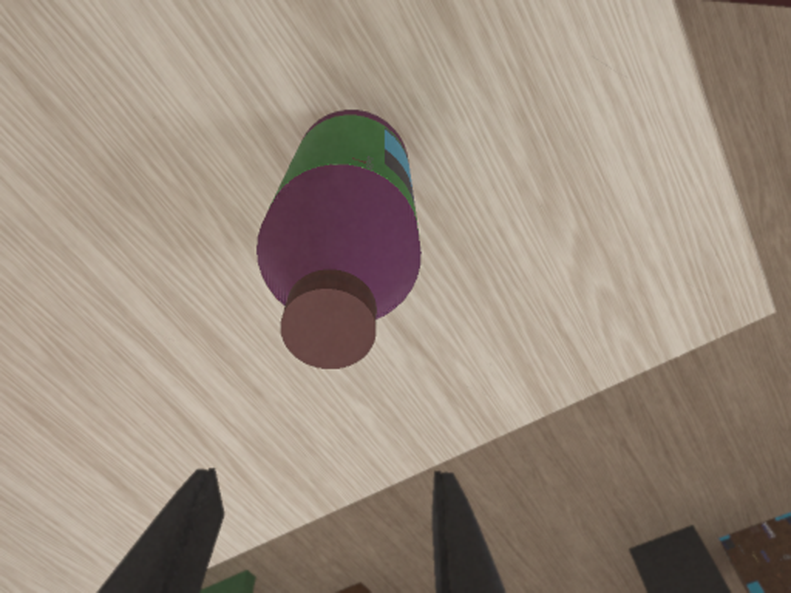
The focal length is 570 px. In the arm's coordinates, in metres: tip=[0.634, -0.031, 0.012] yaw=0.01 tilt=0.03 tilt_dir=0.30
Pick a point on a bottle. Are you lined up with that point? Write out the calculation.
Bottle: at (340, 238)
Spot straight below the gripper: (346, 309)
Error right in the picture ~ -0.003 m
Error up in the picture ~ 0.011 m
Picture right, in the arm's axes = (cos(yaw), sin(yaw)) = (cos(0.01), sin(0.01)) = (1.000, 0.010)
Picture up, in the arm's axes = (-sin(yaw), cos(yaw)) = (-0.010, 1.000)
Move = error right * picture right + error up * picture up = -0.003 * (1.000, 0.010) + 0.011 * (-0.010, 1.000) = (-0.003, 0.011) m
Target = tip + move = (0.634, -0.031) + (-0.003, 0.011) = (0.631, -0.020) m
Length of the move = sqrt((-0.003)**2 + 0.011**2) = 0.011 m
Lined up (within 0.02 m)? 0.011 < 0.02, so yes
